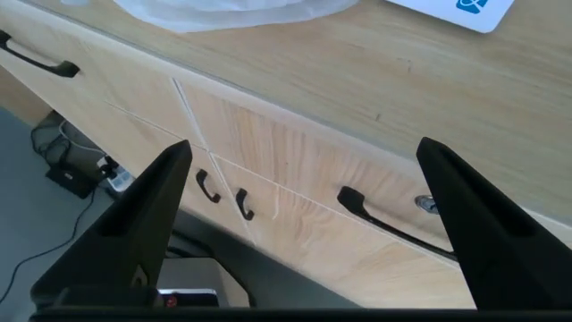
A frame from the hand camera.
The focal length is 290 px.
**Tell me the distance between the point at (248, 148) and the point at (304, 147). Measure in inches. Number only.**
2.8

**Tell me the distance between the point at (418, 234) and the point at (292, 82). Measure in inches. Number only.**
7.2

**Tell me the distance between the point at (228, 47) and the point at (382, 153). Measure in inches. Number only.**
5.4

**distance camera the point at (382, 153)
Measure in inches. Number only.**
7.5

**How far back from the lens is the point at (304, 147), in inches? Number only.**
9.0

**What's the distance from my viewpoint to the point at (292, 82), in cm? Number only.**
20.9

